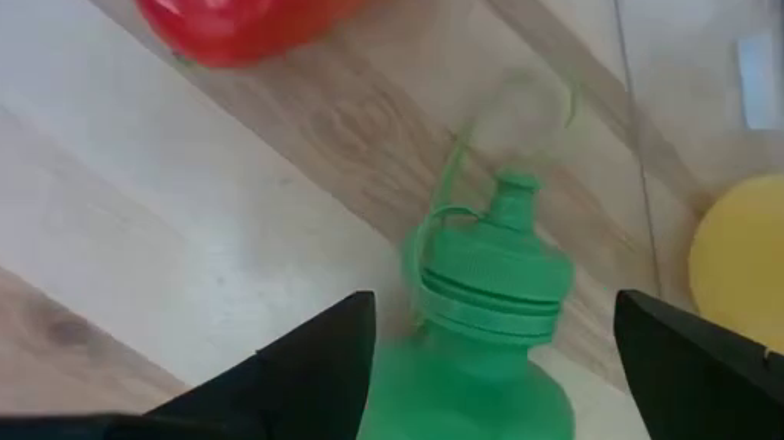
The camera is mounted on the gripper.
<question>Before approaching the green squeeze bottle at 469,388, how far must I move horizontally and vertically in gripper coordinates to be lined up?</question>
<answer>0.006 meters left, 0.040 meters down</answer>
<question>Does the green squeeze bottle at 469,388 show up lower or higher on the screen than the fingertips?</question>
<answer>Lower</answer>
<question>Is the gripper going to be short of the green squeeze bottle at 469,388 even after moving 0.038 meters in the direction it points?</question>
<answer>No</answer>
